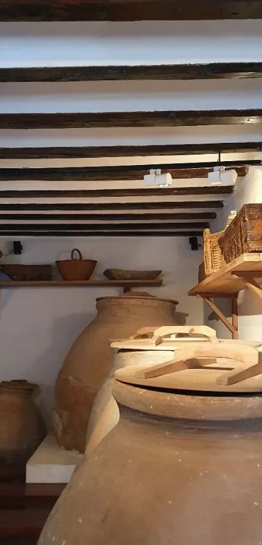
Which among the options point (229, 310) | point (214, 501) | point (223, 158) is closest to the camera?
point (214, 501)

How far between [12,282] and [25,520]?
6.56ft

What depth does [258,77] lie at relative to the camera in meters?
1.68

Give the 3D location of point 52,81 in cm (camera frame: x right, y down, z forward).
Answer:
(-28, -67, 169)

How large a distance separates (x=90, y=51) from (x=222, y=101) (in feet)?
2.01

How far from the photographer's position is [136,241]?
4234mm

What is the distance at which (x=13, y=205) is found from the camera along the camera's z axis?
3.44 meters

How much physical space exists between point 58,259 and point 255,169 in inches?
88.0

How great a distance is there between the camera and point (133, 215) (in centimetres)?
367

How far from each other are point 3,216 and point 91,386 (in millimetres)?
1537

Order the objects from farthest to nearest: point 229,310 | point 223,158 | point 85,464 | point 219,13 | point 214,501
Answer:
point 229,310 → point 223,158 → point 219,13 → point 85,464 → point 214,501

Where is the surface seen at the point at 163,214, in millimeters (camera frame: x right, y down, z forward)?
(245, -437, 3646)

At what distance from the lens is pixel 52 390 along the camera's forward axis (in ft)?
13.5

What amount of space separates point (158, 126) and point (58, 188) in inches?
44.0

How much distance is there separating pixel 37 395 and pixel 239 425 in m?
3.44

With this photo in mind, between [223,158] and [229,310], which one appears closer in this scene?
[223,158]

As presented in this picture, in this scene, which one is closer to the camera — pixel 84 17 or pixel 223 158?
pixel 84 17

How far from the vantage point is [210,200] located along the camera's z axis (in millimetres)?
3363

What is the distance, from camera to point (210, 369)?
4.23ft

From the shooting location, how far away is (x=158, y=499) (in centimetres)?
80

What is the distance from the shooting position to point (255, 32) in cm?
149

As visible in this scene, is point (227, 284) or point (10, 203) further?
point (10, 203)

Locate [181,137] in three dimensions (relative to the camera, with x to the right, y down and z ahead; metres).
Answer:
(0.23, -0.63, 2.26)
